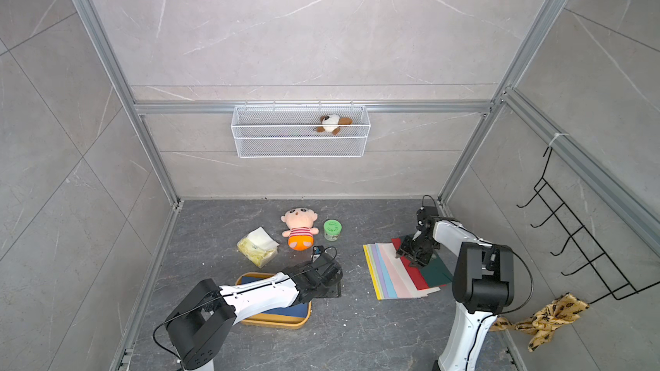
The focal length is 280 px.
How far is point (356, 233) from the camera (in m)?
1.11
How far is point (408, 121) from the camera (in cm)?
99.3
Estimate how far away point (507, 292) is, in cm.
55.7
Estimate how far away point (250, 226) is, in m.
1.14
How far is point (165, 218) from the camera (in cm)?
122.8
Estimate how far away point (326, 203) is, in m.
1.21
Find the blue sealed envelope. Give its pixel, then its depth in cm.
(300, 310), 87.2 cm
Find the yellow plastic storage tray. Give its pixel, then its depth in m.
(286, 317), 0.865 m
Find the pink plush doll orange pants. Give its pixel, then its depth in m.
(300, 220), 1.050 m
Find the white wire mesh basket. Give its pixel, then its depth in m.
(320, 131), 0.902 m
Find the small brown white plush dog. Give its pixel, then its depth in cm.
(326, 119), 89.3 cm
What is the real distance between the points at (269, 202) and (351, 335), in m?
0.63
